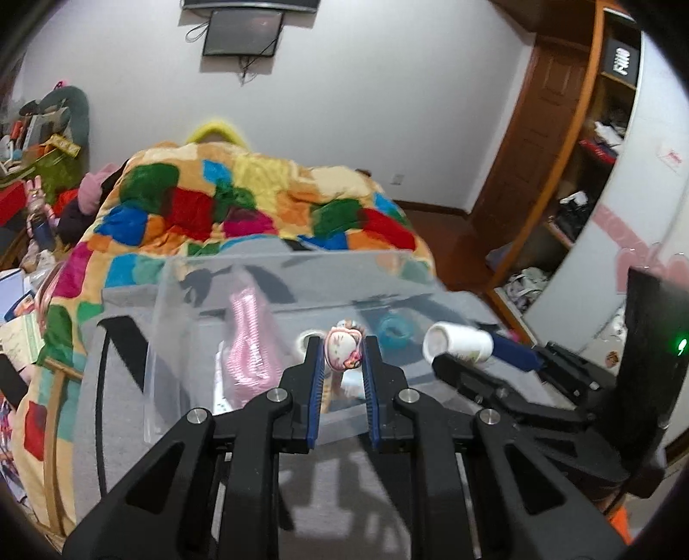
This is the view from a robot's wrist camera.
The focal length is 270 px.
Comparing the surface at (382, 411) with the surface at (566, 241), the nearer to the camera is the surface at (382, 411).
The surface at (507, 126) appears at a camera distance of 168.3 cm.
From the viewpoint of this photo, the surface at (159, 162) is 49.6 cm away.
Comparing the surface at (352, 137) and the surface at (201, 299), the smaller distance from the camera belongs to the surface at (201, 299).
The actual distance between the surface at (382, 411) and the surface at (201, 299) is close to 22.0 cm.
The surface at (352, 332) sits 12.2 cm from the camera.
